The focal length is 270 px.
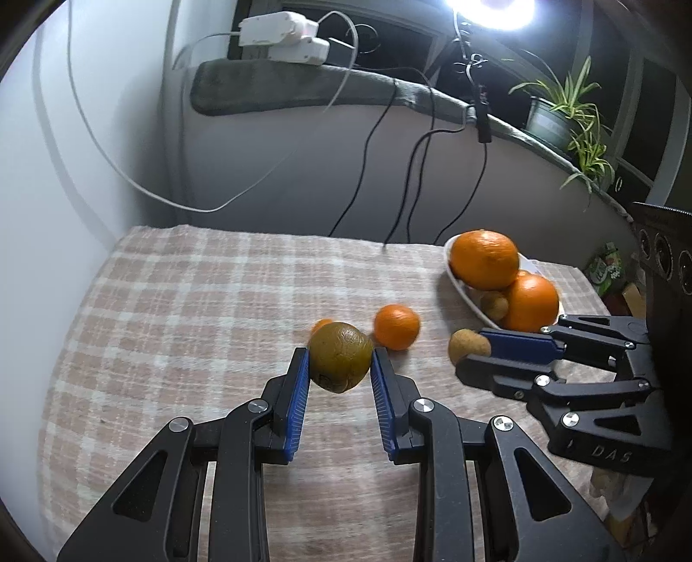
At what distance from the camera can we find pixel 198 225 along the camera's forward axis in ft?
1.351

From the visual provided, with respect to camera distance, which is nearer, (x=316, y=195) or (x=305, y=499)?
(x=305, y=499)

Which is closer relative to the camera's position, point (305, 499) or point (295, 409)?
point (295, 409)

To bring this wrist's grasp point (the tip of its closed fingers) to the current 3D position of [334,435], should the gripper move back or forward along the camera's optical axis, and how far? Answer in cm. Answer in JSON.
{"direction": "forward", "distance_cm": 2.2}

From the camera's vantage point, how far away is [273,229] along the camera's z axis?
1.456ft

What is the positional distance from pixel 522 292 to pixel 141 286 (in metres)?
0.356

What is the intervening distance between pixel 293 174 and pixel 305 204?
0.057 metres

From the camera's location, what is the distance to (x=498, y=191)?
426 millimetres

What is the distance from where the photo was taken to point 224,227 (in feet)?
1.395

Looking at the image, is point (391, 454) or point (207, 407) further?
point (207, 407)

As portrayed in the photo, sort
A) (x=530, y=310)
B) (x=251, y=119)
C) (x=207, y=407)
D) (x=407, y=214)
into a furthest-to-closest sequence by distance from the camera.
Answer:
(x=407, y=214), (x=251, y=119), (x=530, y=310), (x=207, y=407)

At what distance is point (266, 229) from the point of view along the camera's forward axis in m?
0.442

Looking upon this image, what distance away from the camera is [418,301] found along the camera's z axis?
0.254 meters

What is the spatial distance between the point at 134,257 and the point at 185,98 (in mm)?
236

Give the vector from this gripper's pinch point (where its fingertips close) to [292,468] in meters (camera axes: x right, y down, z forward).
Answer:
(-0.029, 0.074, 0.001)

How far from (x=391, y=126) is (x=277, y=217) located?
0.236m

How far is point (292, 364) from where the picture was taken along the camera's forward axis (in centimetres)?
10.4

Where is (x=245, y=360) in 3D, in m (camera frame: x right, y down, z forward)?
(-0.069, 0.053, 0.178)

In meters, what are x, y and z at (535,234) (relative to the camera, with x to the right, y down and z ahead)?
(0.474, -0.131, 0.512)

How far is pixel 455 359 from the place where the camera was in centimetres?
13.5

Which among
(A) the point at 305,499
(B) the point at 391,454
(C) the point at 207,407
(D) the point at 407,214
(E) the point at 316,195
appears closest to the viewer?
(B) the point at 391,454

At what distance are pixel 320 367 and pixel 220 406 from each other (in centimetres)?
9.0

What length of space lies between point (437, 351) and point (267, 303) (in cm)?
15.0

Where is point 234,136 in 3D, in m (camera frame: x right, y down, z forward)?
(-0.156, -0.221, 0.320)

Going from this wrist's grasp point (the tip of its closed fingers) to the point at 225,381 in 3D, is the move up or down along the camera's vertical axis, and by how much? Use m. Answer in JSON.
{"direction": "down", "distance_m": 0.030}

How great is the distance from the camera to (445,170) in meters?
0.397

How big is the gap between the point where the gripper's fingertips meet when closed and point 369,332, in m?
0.090
